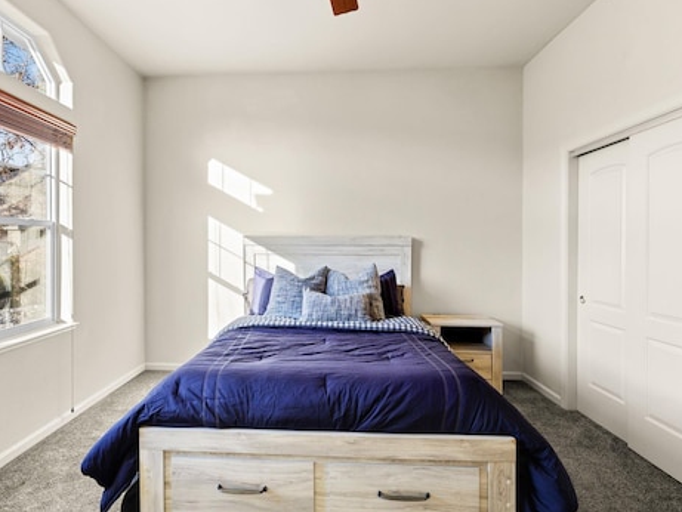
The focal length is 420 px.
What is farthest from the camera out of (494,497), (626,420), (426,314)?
(426,314)

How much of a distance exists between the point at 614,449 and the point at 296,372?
6.96 ft

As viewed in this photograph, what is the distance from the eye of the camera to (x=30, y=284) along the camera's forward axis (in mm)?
2532

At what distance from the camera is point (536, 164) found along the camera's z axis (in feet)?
12.3

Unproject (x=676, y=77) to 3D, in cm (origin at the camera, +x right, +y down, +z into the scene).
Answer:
(171, -91, 232)

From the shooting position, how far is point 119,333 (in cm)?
341

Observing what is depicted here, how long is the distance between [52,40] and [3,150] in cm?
85

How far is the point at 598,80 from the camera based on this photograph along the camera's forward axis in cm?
294

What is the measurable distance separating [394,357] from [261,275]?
1753 millimetres

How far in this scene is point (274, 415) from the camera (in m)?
1.67

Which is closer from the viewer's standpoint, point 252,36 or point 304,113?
point 252,36

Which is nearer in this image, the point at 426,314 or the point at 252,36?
the point at 252,36

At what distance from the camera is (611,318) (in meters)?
2.91

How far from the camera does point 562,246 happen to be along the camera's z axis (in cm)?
335

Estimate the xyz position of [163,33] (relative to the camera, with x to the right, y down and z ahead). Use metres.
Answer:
(-1.38, -1.72, 3.14)

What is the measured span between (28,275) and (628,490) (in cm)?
360

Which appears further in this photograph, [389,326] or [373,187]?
[373,187]

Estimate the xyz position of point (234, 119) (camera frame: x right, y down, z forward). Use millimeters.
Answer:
(-1024, -1299, 3913)

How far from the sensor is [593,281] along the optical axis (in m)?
3.11

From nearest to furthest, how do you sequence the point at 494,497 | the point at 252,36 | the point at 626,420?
1. the point at 494,497
2. the point at 626,420
3. the point at 252,36

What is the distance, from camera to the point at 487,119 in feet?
13.0

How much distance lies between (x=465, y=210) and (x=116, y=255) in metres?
3.12

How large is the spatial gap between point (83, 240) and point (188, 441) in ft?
6.63
